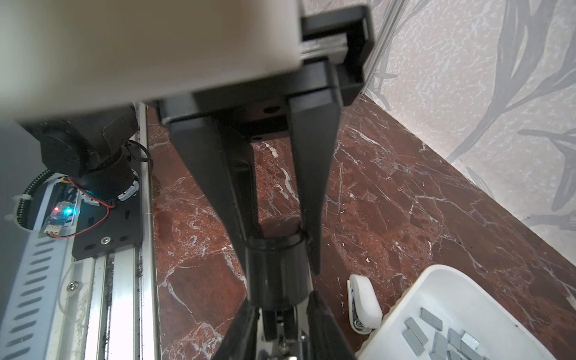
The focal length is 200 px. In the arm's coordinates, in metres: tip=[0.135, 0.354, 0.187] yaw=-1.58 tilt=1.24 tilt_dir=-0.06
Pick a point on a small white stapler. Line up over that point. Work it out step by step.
Small white stapler: pixel (366, 304)
Spot straight below the gripper: (278, 297)
Gap right in the image ≈ 0.129 m
Gap up in the image ≈ 0.039 m (as if seen from straight overhead; perspective puts the point's pixel below the landing spot)
Image right, in the arm's axes = (cos(yaw), sin(yaw)) = (cos(-1.58), sin(-1.58)) = (-0.009, -1.000)
Image up, in the arm's axes = (-sin(yaw), cos(yaw)) = (1.000, -0.009)
Move = gap right × image right + gap up × image up = 0.129 × (-0.009, -1.000) + 0.039 × (1.000, -0.009) = (0.038, -0.129) m
New position = tip + move = (0.135, 0.354) + (0.038, -0.129) = (0.173, 0.225) m
Length of the move = √(0.038² + (-0.129)²) = 0.134 m
Lined up to begin with (within 0.02 m)? 0.134 ≥ 0.02, so no
